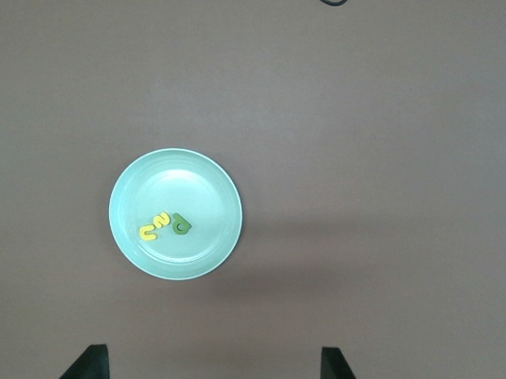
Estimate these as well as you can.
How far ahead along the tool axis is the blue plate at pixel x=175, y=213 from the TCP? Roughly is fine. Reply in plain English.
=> Along the tool axis, the blue plate sits beyond the tool tip by 40 cm.
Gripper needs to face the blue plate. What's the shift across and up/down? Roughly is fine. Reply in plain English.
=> To aim the arm at the blue plate, jog it 9 cm to the left and 3 cm up.
